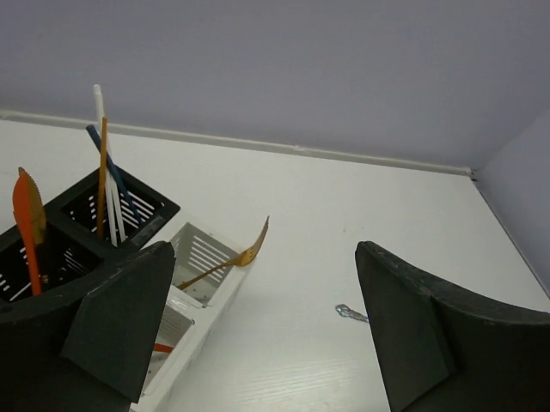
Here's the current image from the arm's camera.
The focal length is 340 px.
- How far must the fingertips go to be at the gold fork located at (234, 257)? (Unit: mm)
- approx. 247 mm
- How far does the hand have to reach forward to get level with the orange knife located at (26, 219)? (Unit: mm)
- approx. 109 mm
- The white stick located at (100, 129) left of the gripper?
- yes
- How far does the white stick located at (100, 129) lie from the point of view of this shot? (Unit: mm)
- approx. 359 mm
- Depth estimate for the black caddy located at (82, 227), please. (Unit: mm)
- approx. 341 mm
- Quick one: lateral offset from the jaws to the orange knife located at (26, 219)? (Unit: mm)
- 229 mm to the left
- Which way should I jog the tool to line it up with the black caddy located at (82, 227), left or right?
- left
